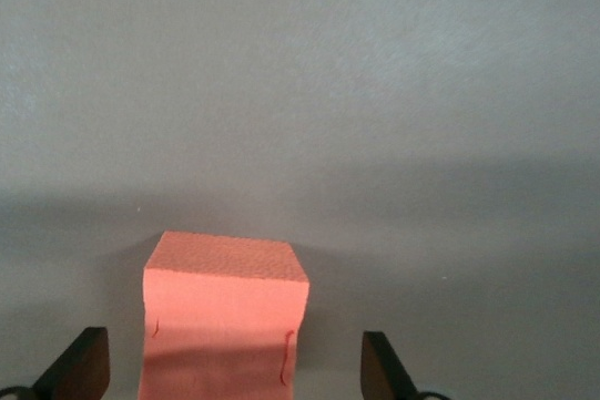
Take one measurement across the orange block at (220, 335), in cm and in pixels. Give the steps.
Real span ≈ 5.1 cm
Edges: (145, 331), (296, 340)
Apparent span = √((296 − 145)² + (340 − 331)²) = 151 px
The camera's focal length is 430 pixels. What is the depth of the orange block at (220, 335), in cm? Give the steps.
Distance = focal length × real span / apparent span = 430 × 5.1 / 151 = 14.5 cm
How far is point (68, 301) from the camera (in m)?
0.202
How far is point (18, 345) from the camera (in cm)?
20.3
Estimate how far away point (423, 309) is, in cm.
21.4
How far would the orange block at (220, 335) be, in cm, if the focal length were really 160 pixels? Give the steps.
Distance = focal length × real span / apparent span = 160 × 5.1 / 151 = 5.4 cm
